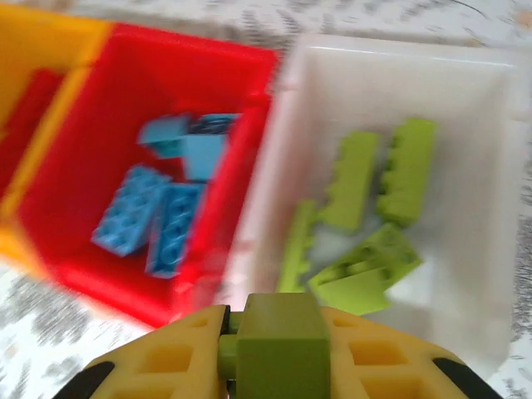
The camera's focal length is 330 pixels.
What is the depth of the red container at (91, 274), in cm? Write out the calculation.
Real size ≈ 17.7 cm
Edges: (94, 296), (211, 40)
Apparent size = sqrt((211 - 94)^2 + (296 - 40)^2) = 281 px
Distance from the camera = focal length * real size / apparent size = 330 * 17.7 / 281 = 20.8 cm
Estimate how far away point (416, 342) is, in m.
0.068
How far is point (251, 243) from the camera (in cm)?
15.8
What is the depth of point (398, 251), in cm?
19.6
